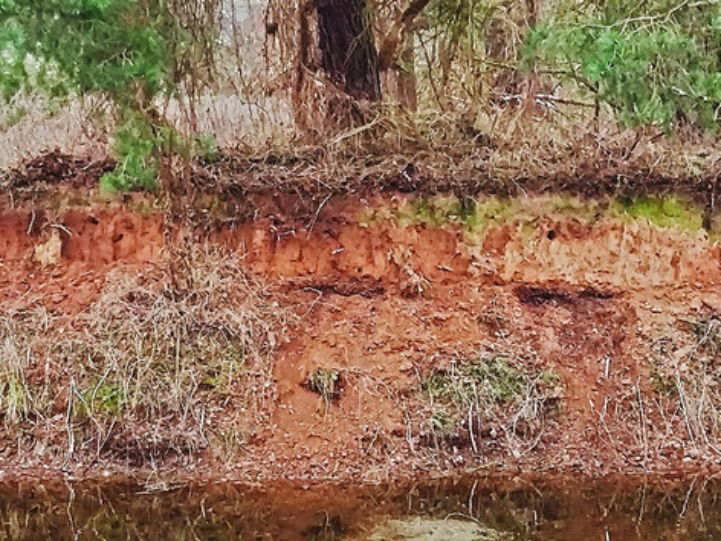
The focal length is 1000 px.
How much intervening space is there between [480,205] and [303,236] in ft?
4.81

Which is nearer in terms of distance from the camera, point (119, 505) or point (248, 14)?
point (119, 505)

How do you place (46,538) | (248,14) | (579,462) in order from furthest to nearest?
(248,14) → (579,462) → (46,538)

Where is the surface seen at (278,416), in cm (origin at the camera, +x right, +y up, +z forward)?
(-61, -108, 738)

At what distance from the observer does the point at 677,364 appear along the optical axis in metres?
7.62

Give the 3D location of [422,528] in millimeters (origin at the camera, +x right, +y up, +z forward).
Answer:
(364, -1518, 5909)

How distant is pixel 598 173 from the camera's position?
815 centimetres

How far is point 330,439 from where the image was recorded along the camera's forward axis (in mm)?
7227

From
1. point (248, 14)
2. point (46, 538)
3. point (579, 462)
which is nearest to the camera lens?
point (46, 538)

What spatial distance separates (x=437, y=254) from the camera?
8.19m

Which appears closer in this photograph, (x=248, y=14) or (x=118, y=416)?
(x=118, y=416)

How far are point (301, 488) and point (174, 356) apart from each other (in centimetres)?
148

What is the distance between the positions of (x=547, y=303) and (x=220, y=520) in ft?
11.0

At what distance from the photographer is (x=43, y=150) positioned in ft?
27.3

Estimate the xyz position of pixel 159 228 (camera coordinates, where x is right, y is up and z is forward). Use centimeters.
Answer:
(-165, 34, 813)

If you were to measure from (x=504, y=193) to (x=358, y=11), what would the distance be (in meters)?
1.98

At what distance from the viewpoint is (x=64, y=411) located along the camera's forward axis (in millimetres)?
7313

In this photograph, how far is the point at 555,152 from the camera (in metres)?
8.30

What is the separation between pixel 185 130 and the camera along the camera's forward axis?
305 inches

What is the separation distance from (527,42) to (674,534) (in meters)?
3.84

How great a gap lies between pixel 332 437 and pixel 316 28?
3.48m

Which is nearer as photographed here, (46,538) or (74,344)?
(46,538)

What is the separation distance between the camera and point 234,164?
8271 millimetres
